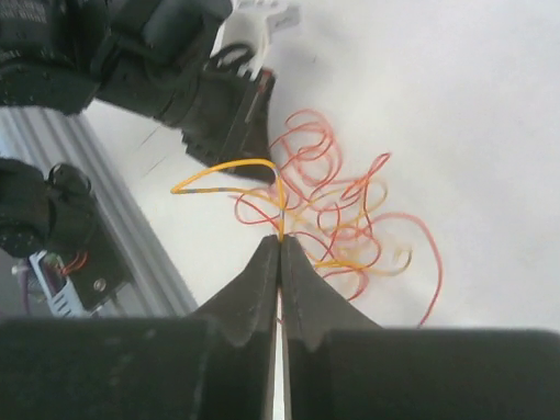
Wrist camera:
Operator: What distance is the point at [234, 80] from the camera at?
Robot: Approximately 35.1 centimetres.
Operator: hey which is further back, the point at [185, 48] or the point at [231, 272]
Robot: The point at [231, 272].
Operator: Quick one: depth of the point at [311, 20]?
Robot: Approximately 51.0 centimetres.
